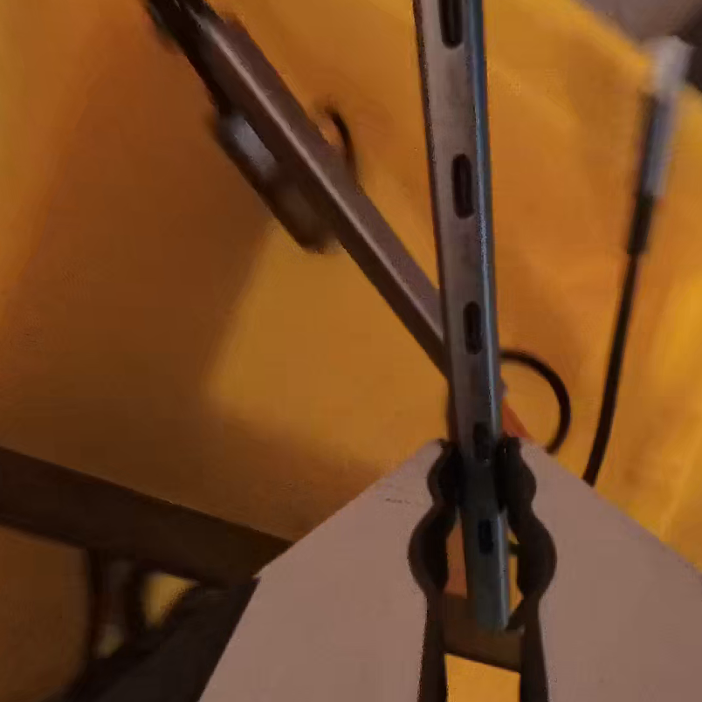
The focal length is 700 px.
measured distance the spot at 175,597 to the spot at 106,342 (centimeters): 8.3
the spot at 148,37 distance from the spot at 258,311 (centimeters): 8.0
the spot at 175,597 z distance from camera (centimeters): 23.7
dist the spot at 242,436 to the spot at 191,447 (centimeters): 1.6
the spot at 258,311 depth (centimeters): 24.8
